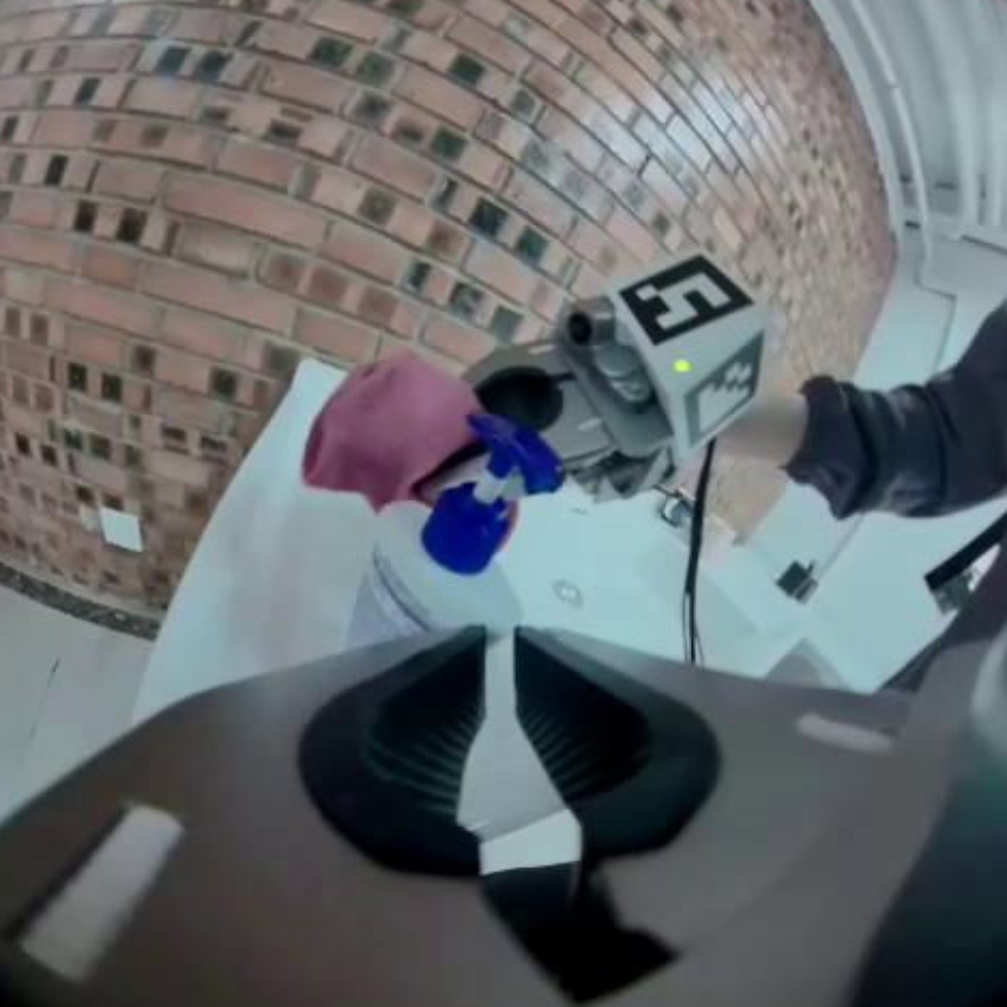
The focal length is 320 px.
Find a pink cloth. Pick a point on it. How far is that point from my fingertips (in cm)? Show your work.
Where the fingertips would meet: at (518, 624), depth ≈ 11.0 cm
Pink cloth: at (391, 424), depth ≈ 13.8 cm
Forward = object depth − fingertip depth = 13.8 − 11.0 = 2.8 cm
Right of the fingertips ≈ -5.4 cm
Down from the fingertips ≈ -7.6 cm
Distance = √(forward² + right² + down²) = √(2.8² + (-5.4)² + (-7.6)²) = 9.7 cm
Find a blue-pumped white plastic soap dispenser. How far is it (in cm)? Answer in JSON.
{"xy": [434, 576], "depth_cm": 12.1}
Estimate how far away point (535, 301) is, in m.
0.48
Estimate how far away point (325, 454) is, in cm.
13.7
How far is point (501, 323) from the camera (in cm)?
48.6
